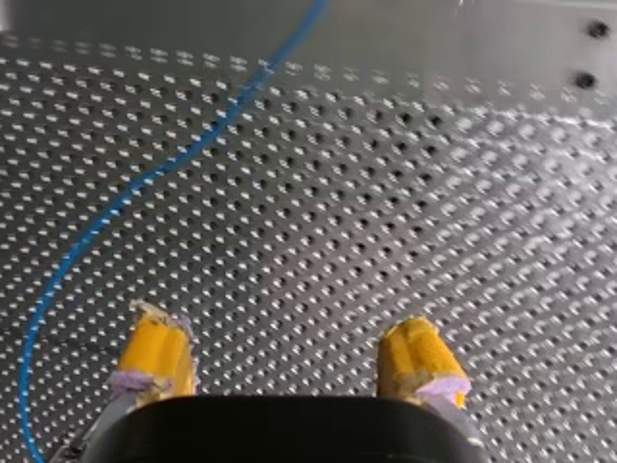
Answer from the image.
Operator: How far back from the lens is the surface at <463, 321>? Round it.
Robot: That's 45 cm.
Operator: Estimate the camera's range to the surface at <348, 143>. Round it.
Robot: I'd estimate 42 cm.
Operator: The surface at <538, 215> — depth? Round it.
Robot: It's 41 cm away.
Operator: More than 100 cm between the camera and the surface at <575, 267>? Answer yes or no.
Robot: no
